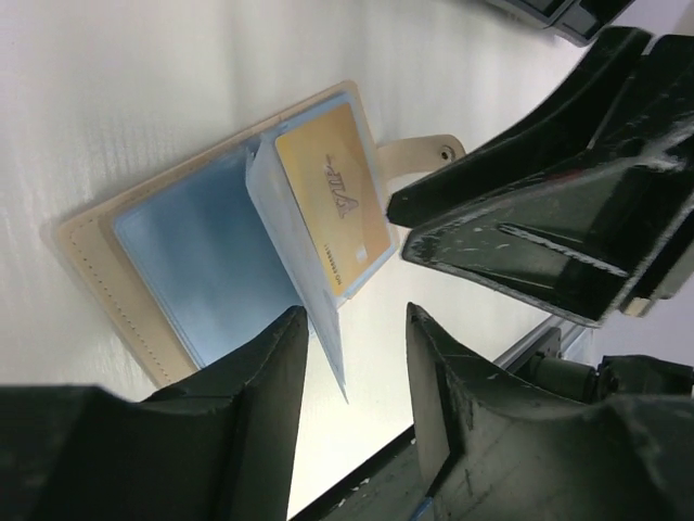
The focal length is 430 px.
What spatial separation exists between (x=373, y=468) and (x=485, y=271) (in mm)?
180

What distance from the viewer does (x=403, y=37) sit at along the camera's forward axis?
250 mm

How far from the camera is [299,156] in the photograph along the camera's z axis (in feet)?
0.640

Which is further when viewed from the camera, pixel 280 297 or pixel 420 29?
pixel 420 29

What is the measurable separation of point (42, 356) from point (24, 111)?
0.242ft

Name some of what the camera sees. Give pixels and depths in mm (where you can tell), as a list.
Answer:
- clear sleeve (293,249)
- blue-grey panel (196,259): 164 mm

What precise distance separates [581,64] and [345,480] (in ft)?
0.824

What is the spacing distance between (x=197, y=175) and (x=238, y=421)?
0.120 metres

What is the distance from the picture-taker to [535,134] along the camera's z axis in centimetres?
17.2

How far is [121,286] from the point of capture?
14.6cm

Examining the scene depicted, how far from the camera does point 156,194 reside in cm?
15.1

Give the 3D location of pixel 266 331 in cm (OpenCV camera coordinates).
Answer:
(-2.4, 1.9, 11.5)

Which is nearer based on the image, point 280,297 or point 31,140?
point 31,140

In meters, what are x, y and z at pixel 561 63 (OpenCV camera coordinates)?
(0.230, -0.218, 0.462)

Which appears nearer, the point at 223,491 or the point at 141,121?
the point at 223,491

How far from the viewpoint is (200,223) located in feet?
0.535

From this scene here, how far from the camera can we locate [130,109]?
0.142 metres

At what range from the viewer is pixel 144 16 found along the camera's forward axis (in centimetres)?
14.2
